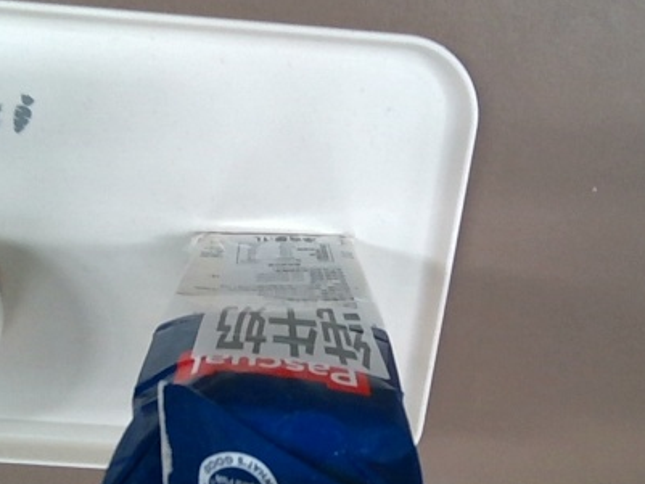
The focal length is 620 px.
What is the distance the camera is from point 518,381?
12.81 inches

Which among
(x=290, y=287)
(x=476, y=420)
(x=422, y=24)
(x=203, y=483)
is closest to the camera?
(x=203, y=483)

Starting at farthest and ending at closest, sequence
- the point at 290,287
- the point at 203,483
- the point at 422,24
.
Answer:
the point at 422,24 → the point at 290,287 → the point at 203,483

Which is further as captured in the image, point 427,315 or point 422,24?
point 427,315

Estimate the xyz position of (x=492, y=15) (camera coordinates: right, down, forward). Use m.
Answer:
(0.072, -0.095, 0.269)

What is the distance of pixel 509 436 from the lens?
1.101 ft

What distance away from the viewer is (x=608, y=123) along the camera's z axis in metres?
0.286

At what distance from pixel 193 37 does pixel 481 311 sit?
18.5 centimetres

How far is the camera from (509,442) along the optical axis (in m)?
0.337

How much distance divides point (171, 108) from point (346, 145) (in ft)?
0.254

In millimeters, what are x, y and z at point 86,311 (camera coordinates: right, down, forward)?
(-115, 34, 297)

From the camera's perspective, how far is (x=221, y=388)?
12.1cm

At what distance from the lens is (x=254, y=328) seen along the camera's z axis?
0.520 ft

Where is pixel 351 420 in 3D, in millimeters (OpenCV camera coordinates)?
(6, 35, 119)

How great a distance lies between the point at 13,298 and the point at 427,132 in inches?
8.21

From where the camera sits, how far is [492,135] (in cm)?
28.5

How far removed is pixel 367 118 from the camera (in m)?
0.274

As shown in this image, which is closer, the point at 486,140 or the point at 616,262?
the point at 486,140

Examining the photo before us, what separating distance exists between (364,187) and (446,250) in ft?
0.163

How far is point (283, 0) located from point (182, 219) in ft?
0.341

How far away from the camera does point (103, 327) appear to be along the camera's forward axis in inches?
11.79

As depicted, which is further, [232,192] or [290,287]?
[232,192]

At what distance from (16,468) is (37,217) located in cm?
14.3
